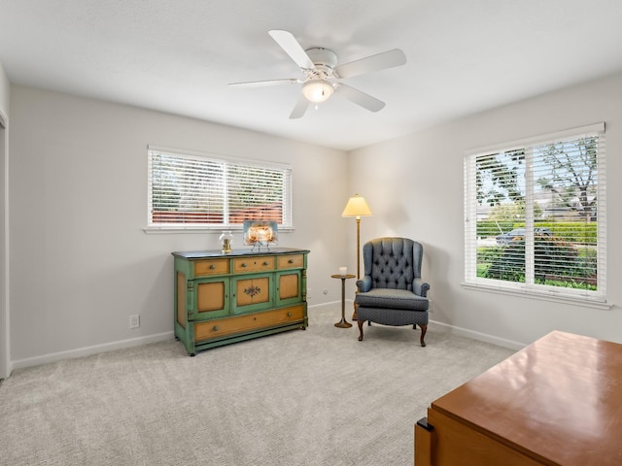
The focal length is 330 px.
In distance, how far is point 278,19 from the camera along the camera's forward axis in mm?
1963

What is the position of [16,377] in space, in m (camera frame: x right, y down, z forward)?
(-2.39, 1.17, 2.64)

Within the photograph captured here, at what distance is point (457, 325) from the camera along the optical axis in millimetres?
3764

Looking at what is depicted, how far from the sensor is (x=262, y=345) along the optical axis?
3379 mm

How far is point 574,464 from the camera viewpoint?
0.81 meters

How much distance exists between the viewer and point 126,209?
3336mm

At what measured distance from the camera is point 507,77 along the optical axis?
2717mm

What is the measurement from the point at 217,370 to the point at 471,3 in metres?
3.13

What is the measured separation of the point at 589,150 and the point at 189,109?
12.5 feet

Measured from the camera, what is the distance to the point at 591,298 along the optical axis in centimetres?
282

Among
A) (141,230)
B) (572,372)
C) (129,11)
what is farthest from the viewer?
(141,230)

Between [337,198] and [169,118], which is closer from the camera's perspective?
[169,118]

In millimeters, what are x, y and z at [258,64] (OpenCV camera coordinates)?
(-404, -1286, 2486)

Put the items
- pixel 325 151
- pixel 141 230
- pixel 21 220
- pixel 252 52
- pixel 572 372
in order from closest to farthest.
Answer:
pixel 572 372 < pixel 252 52 < pixel 21 220 < pixel 141 230 < pixel 325 151

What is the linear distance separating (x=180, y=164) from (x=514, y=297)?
3831mm

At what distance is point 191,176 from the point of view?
376cm

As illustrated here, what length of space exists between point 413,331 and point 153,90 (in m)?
3.69

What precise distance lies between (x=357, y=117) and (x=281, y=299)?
2248 mm

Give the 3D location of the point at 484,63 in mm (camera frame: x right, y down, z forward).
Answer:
(1327, -1297, 2492)

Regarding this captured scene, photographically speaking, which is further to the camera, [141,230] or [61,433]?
[141,230]

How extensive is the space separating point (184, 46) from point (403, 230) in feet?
10.7

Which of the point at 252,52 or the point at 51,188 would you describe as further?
the point at 51,188

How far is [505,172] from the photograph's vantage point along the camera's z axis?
11.2ft
